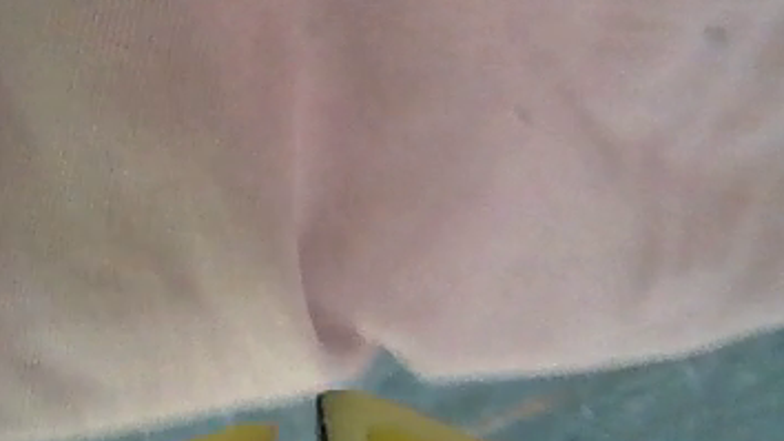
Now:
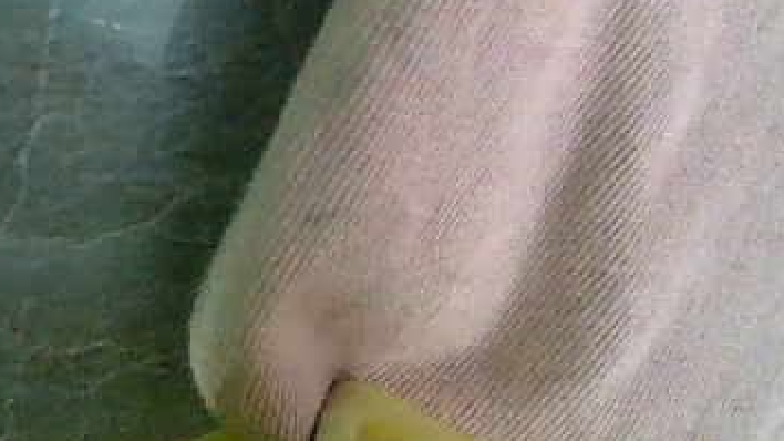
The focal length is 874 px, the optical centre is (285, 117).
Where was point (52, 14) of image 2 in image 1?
out of view
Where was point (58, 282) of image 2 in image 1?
out of view
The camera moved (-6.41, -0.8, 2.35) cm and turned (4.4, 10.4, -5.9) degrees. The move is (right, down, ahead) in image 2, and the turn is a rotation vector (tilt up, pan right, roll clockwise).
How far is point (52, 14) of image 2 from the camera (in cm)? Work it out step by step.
Same point in image 1: out of view, so can't triangulate
Depth ≈ 6.3 cm
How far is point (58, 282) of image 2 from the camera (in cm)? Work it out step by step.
Same point in image 1: out of view, so can't triangulate
Depth ≈ 7.3 cm
